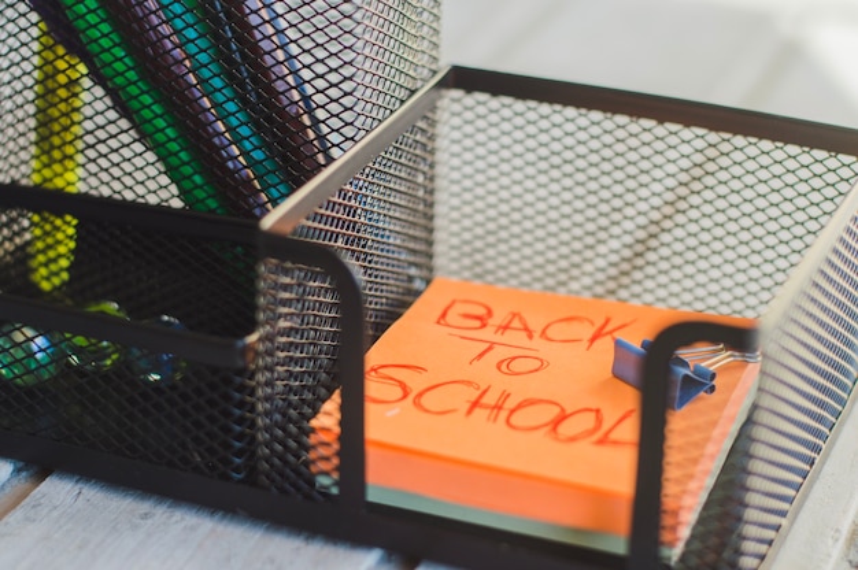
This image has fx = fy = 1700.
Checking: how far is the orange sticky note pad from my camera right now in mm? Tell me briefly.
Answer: The orange sticky note pad is at a depth of 325 mm.
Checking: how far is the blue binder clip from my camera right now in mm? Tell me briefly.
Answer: The blue binder clip is at a depth of 327 mm.
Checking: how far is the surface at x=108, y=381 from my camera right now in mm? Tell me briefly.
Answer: The surface at x=108, y=381 is at a depth of 340 mm.
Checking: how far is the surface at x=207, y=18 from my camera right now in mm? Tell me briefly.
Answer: The surface at x=207, y=18 is at a depth of 350 mm.
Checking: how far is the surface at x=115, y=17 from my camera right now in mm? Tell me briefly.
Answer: The surface at x=115, y=17 is at a depth of 352 mm.
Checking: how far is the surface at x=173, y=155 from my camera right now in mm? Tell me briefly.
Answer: The surface at x=173, y=155 is at a depth of 362 mm.
